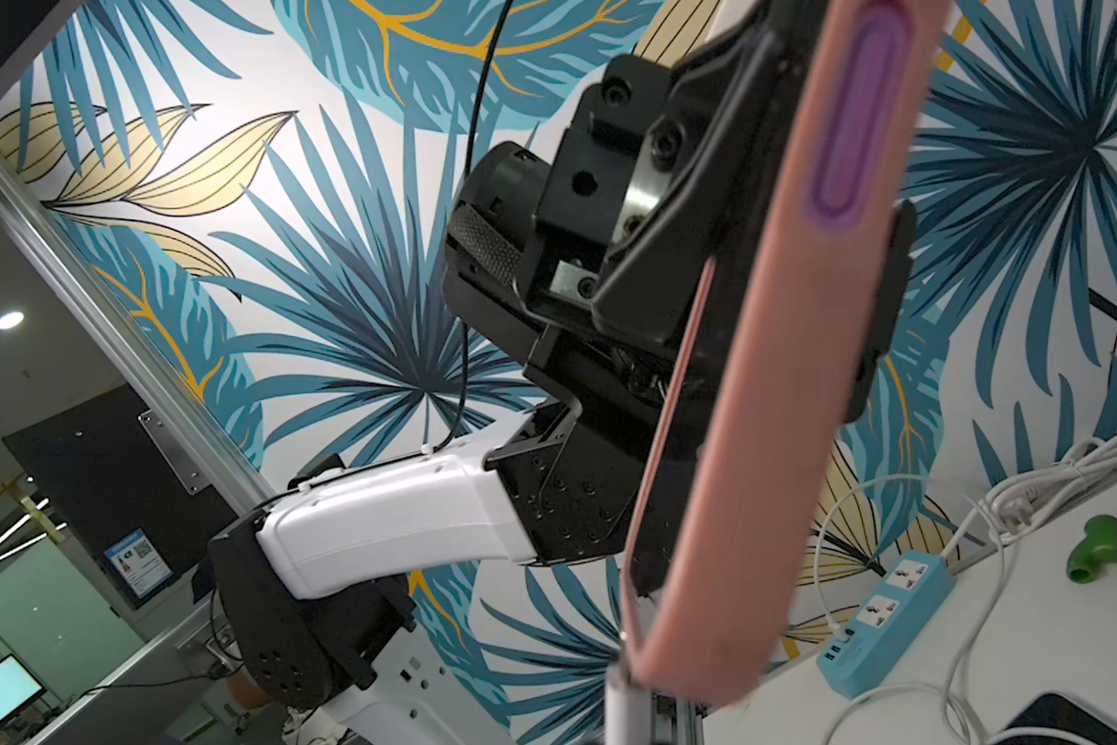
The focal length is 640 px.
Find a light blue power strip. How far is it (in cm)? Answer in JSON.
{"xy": [860, 654], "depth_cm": 60.4}
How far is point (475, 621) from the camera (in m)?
0.794
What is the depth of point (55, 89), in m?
0.651
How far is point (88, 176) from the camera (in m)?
0.673
